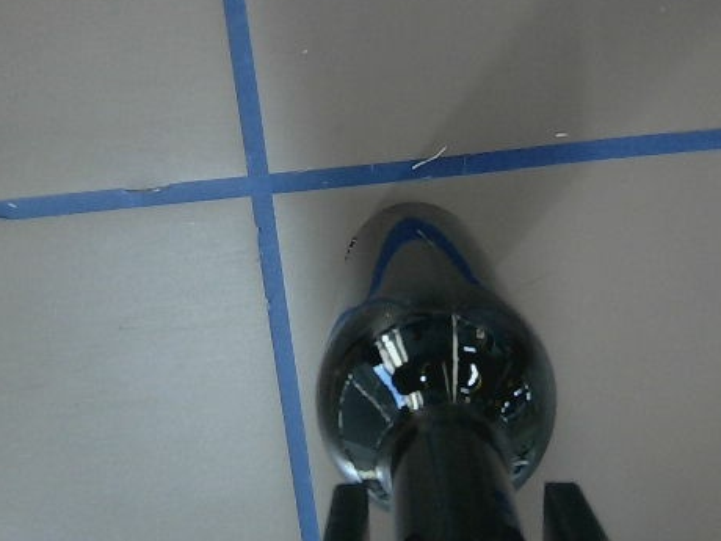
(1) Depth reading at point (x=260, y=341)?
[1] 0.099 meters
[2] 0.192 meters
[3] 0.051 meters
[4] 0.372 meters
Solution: [4]
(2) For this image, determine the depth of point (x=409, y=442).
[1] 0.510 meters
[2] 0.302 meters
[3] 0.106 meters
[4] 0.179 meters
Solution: [4]
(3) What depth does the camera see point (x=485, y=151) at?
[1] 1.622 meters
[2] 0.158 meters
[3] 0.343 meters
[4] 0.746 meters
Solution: [3]
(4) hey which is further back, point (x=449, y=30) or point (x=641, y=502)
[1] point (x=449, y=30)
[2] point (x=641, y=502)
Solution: [2]
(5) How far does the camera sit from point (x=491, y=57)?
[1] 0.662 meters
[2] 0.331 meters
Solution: [2]
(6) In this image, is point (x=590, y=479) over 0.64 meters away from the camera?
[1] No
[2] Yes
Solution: [1]
